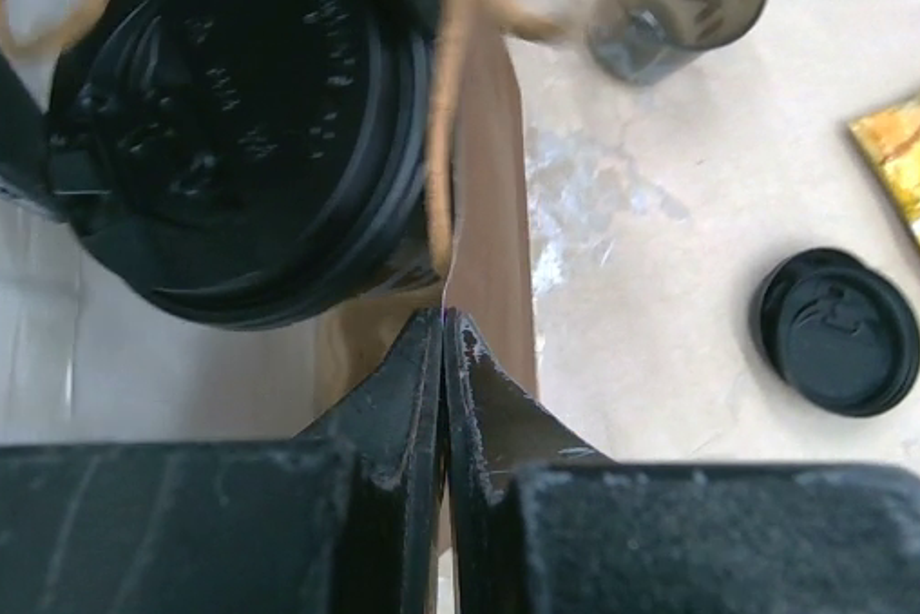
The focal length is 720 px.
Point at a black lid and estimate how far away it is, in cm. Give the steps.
Location: (837, 328)
Edges: (776, 270), (903, 397)
Apparent span = sqrt((903 - 776)^2 + (397 - 270)^2) = 180 px
Physical span ≈ 10.5 cm
Depth = focal length * physical span / apparent span = 720 * 10.5 / 180 = 42.0 cm
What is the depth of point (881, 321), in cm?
43.8
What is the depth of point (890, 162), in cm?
45.7
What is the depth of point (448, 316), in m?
0.138
